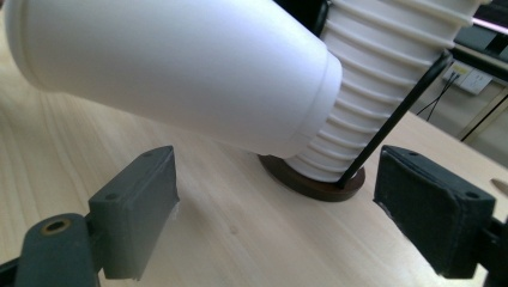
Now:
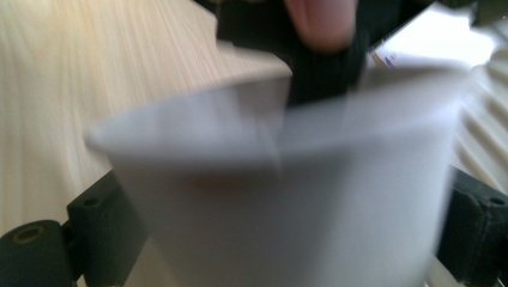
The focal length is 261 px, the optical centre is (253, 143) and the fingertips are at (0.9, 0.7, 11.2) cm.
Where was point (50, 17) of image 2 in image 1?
[24, 75]
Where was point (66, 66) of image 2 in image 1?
[47, 108]
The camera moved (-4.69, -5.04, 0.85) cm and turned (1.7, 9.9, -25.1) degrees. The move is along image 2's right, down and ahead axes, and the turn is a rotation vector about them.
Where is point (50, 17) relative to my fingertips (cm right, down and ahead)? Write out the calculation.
Match in image 1: (24, 75)
Lens distortion: small
Without the rotation = (24, 75) rotated by (-1.7, -9.9, 25.1) degrees = (-3, -44)
Parallax in y = -44 - 17 = -61 px
Pixels from centre = -44 - 143 = -187 px
Depth = (focal length * move down - pixels from centre * move ahead) / parallax = (261 * (-5.04) - (-187) * 0.85) / (-61) = (-1315.44 - (-158.95)) / (-61) = -1156.49 / (-61) = 19.0 cm
Right of the camera ~ -14.9 cm
Down from the camera ~ -9.3 cm
From the fingertips = (right, down, depth) - fingertips = (-14.9, -9.3, 19.0) - (0.9, 0.7, 11.2) = (-15.8, -10.0, 7.8) cm
Would the fingertips close on that exact spot? no
